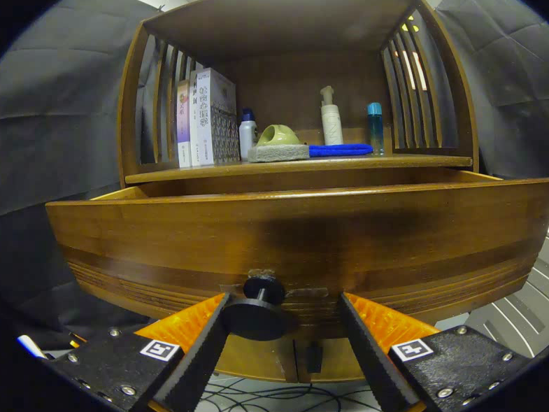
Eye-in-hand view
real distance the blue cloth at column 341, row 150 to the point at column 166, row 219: 15.0 inches
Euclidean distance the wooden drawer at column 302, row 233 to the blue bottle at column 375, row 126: 18.4 inches
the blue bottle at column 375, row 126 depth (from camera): 18.6 inches
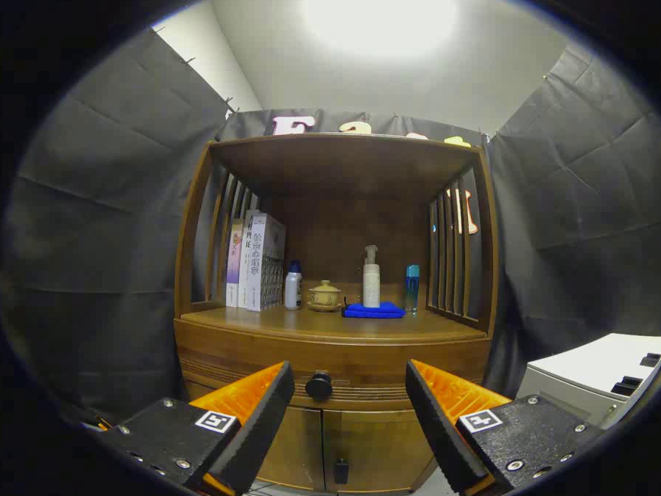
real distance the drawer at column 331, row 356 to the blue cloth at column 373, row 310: 8.3 inches
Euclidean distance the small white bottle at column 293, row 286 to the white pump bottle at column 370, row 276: 7.7 inches
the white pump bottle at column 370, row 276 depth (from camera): 23.5 inches
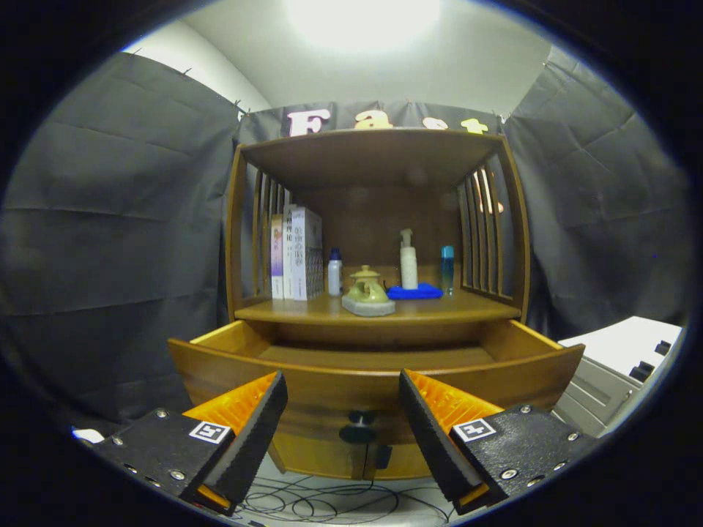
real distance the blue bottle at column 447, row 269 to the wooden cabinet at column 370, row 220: 11.2 inches
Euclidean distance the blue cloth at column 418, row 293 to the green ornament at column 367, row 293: 7.1 inches
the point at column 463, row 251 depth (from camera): 26.4 inches
